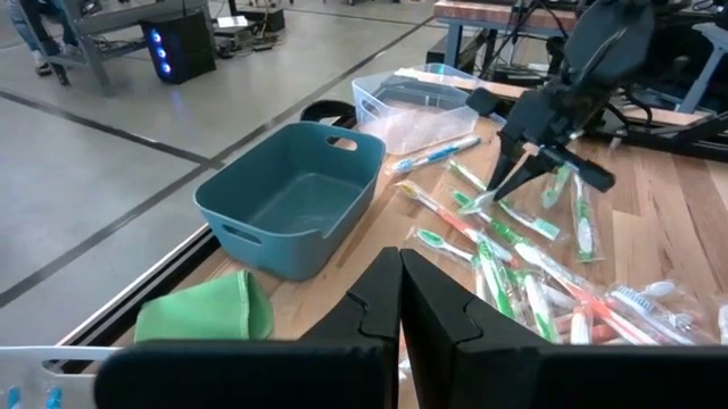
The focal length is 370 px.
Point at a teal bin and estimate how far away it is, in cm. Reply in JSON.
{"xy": [289, 194], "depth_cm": 49.4}
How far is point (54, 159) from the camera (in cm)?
220.1
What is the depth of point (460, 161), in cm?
56.2
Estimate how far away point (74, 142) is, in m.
2.365
